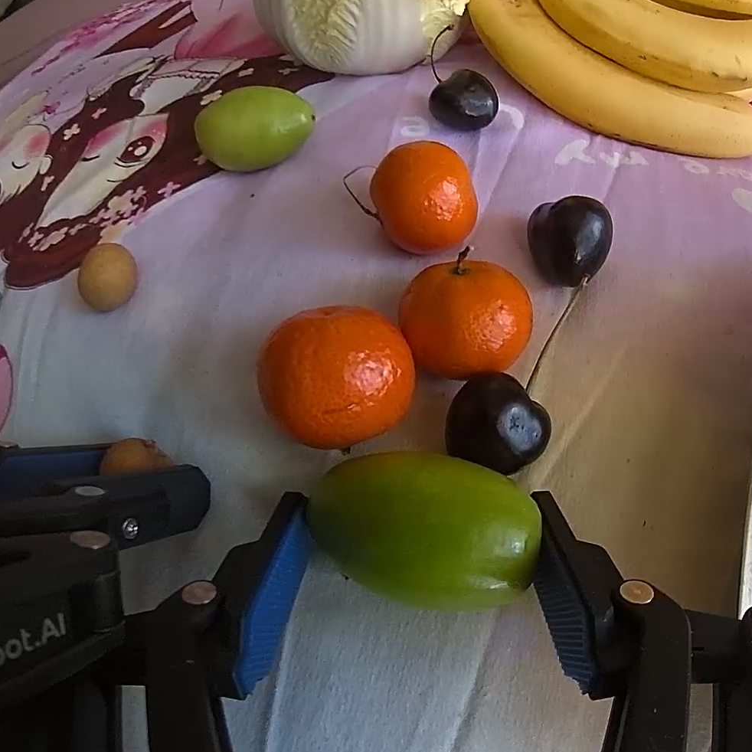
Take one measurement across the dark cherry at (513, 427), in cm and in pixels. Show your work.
True span ~ 2.6 cm
Edge pixels: (450, 404), (548, 440)
Span in the image = sqrt((548 - 450)**2 + (440 - 404)**2) = 104 px
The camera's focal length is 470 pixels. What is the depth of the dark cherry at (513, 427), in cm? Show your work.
Depth = focal length * true span / span in the image = 470 * 2.6 / 104 = 11.8 cm
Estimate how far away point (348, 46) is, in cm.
17.4
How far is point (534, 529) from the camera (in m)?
0.10
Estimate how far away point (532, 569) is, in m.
0.10
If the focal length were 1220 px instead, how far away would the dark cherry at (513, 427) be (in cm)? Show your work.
Depth = focal length * true span / span in the image = 1220 * 2.6 / 104 = 30.5 cm
